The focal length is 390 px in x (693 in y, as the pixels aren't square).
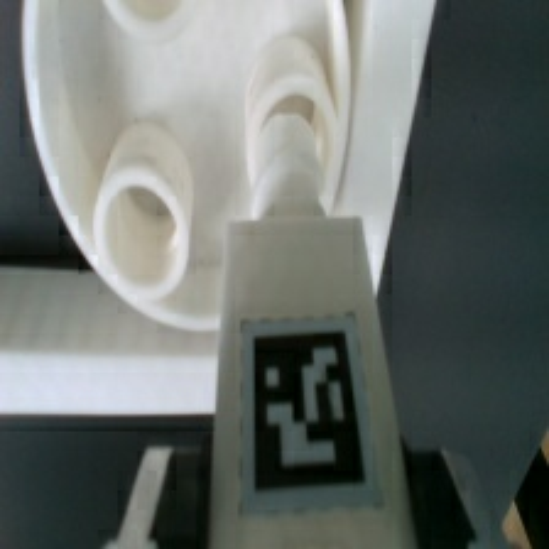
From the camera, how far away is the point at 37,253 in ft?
0.567

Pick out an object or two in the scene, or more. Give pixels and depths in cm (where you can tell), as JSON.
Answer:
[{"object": "seat", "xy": [209, 136], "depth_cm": 14.9}, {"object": "held leg", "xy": [305, 368]}]

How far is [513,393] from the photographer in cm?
24.0

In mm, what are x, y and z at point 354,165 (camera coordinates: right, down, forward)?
(27, -21, 139)

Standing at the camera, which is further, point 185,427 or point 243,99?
point 185,427

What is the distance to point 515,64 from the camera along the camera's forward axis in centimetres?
16.2

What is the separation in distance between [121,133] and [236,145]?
42 millimetres

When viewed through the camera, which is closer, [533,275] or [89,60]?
[89,60]

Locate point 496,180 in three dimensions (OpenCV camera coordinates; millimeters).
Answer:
(102, -24, 182)

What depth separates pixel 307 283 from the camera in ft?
0.274

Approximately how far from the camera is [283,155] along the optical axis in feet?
0.327

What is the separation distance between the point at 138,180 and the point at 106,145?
25 mm

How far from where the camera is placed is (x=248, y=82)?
14.2 cm

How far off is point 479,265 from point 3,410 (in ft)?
0.734

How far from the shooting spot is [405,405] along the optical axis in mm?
234

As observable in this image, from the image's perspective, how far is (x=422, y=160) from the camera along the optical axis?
174 mm

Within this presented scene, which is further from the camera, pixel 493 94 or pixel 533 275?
pixel 533 275

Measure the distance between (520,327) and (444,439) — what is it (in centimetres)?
6.1
